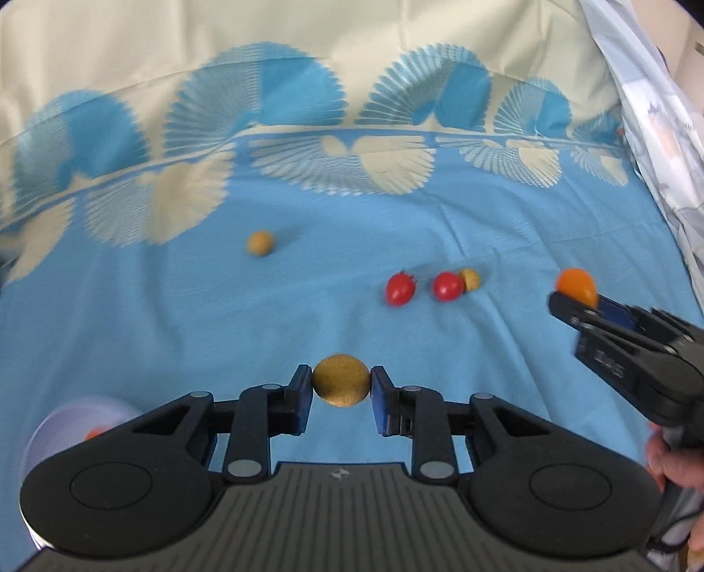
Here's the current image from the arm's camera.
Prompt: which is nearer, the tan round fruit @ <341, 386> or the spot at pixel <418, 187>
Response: the tan round fruit @ <341, 386>

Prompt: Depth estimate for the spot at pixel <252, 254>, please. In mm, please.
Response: 340 mm

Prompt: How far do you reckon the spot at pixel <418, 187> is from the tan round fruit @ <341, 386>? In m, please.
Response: 0.351 m

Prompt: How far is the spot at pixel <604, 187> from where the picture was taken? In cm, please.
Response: 48.8 cm

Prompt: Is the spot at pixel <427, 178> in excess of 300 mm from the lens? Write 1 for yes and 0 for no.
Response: 1

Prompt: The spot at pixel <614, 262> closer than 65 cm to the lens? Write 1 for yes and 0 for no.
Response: 1

